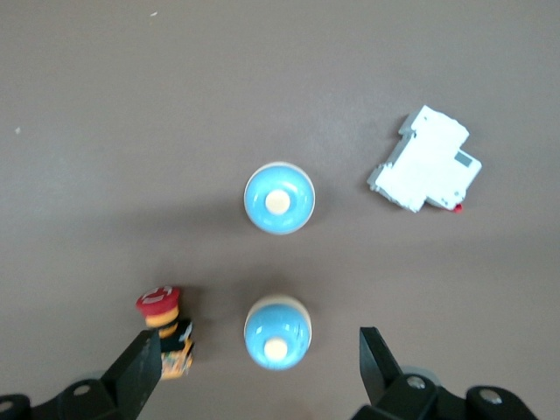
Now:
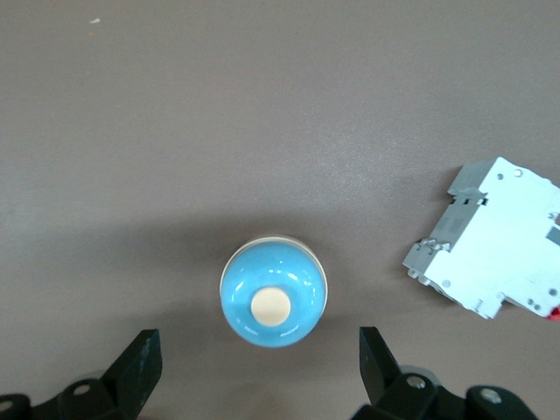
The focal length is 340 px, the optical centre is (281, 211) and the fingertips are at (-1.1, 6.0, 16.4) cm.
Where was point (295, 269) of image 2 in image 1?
[293, 180]
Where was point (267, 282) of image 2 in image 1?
[275, 187]
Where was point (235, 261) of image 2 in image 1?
[254, 178]
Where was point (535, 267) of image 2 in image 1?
[446, 177]
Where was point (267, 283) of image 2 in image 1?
[275, 188]
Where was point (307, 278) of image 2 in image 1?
[301, 186]
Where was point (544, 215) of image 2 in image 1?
[453, 144]
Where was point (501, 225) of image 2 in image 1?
[425, 150]
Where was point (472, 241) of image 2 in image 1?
[407, 162]
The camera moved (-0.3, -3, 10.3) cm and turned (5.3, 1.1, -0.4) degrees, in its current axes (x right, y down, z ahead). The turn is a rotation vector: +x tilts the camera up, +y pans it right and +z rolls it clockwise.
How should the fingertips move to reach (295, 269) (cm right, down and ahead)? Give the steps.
Same point in image 1: (293, 180)
Lens distortion: small
Without the rotation = (293, 180) rotated by (-5.3, -1.1, 0.4) degrees = (287, 212)
Parallax in y = 212 - 269 = -57 px
Pixels from centre = 212 - 211 = 1 px
Depth = (focal length * move down - pixels from centre * move ahead) / parallax = (340 * (-3) - 1 * 10.3) / (-57) = (-1020 - 10.3) / (-57) = -1030.3 / (-57) = 18.1 cm
Right of the camera = (x - centre x) * depth / focal length = (295 - 281) * 18.1 / 340 = 0.7 cm
Down from the camera = (y - centre y) * depth / focal length = (269 - 211) * 18.1 / 340 = 3.1 cm
Offset = (right, down, depth) - fingertips = (0.7, 3.1, 18.1) - (-1.1, 6.0, 16.4) = (1.8, -2.9, 1.7) cm
Between the fingers? no
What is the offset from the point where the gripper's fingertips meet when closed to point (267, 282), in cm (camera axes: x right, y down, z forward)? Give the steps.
Same point in image 1: (275, 187)
Lens distortion: small
Without the rotation = (275, 187) rotated by (-5.3, -1.1, 0.4) degrees = (269, 218)
Parallax in y = 218 - 282 = -64 px
Pixels from centre = 218 - 211 = 7 px
Depth = (focal length * move down - pixels from centre * move ahead) / parallax = (340 * (-3) - 7 * 10.3) / (-64) = (-1020 - 72.1) / (-64) = -1092.1 / (-64) = 17.1 cm
Right of the camera = (x - centre x) * depth / focal length = (267 - 281) * 17.1 / 340 = -0.7 cm
Down from the camera = (y - centre y) * depth / focal length = (282 - 211) * 17.1 / 340 = 3.6 cm
Offset = (right, down, depth) - fingertips = (-0.7, 3.6, 17.1) - (-1.1, 6.0, 16.4) = (0.4, -2.4, 0.7) cm
Between the fingers? no
